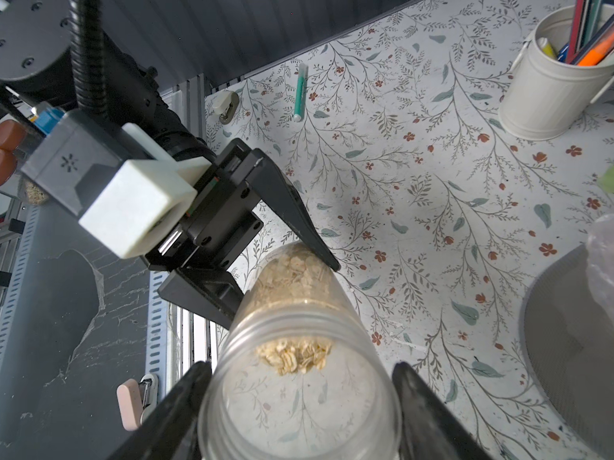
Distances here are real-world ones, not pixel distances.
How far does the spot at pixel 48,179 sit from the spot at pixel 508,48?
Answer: 614 millimetres.
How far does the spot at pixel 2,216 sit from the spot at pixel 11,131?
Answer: 208 millimetres.
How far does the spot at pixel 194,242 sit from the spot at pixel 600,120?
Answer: 536 millimetres.
